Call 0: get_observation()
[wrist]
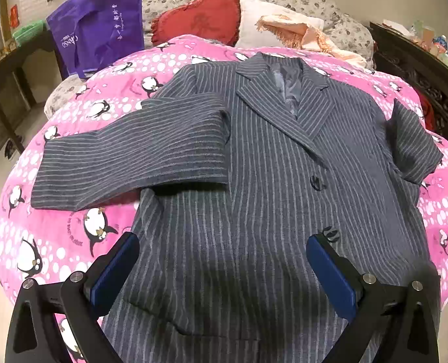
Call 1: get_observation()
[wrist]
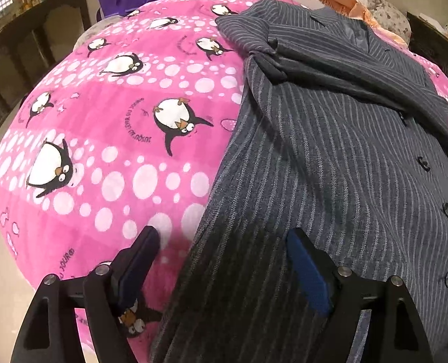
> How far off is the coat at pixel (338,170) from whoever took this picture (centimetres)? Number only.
10.8
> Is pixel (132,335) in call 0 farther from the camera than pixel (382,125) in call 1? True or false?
False
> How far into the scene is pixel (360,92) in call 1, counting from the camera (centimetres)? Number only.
16.4
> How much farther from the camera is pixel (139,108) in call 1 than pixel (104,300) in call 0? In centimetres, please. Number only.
9.0
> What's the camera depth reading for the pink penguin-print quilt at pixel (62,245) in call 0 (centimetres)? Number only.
16.7
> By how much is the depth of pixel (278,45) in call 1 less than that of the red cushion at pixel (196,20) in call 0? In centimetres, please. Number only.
49.4
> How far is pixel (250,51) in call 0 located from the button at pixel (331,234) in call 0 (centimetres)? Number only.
47.6
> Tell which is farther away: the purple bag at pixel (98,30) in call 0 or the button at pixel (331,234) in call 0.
purple bag
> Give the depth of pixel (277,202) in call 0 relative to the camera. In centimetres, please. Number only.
21.3
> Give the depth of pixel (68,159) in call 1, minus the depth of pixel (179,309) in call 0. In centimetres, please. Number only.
-2.6
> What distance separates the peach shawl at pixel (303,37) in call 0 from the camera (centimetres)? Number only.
57.2
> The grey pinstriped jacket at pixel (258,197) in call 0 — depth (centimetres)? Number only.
21.7
